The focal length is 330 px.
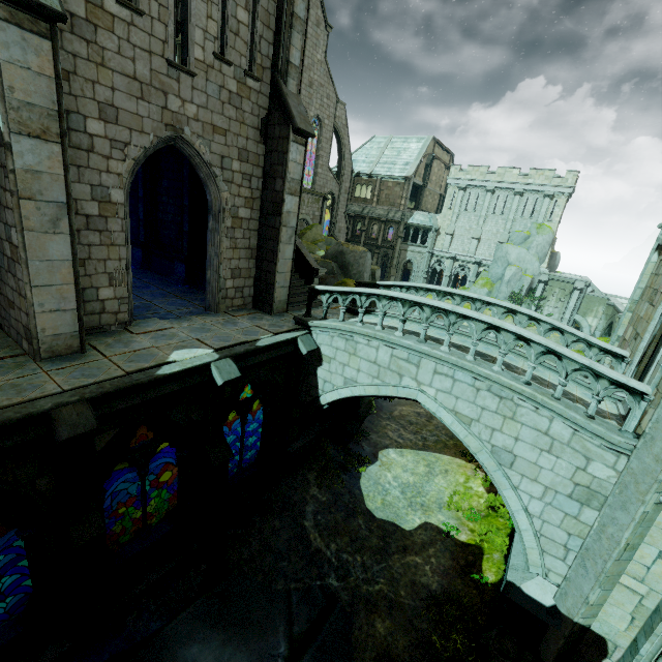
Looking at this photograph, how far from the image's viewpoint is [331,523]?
11.2m

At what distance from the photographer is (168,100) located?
8109 millimetres

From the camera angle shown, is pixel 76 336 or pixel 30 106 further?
pixel 76 336

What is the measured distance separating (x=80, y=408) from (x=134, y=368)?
1336 millimetres

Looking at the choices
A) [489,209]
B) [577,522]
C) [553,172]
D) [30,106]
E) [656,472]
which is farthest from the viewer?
[489,209]

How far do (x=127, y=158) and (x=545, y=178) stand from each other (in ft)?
142

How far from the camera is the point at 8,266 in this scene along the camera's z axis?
664 cm

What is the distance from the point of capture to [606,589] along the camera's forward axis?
23.7 ft

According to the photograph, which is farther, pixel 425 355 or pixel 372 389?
pixel 372 389

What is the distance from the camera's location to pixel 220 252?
10.7 metres

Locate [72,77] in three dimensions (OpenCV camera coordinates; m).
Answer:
(-5.16, -5.07, 6.61)

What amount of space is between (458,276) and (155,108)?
45525mm

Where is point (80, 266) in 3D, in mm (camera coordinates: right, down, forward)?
(-5832, -1503, 7695)

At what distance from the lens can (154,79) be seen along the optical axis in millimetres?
7750

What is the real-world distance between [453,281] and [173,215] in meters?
41.3

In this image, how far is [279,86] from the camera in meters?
9.97

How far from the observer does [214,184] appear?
9.83 m

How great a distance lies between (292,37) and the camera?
9.77 m

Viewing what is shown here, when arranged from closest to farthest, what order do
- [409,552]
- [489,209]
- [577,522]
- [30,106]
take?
[30,106]
[577,522]
[409,552]
[489,209]

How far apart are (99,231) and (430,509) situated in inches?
543

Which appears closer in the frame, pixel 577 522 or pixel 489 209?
pixel 577 522

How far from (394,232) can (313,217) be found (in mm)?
12981

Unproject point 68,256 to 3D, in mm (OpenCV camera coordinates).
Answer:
(-5227, -1495, 6598)
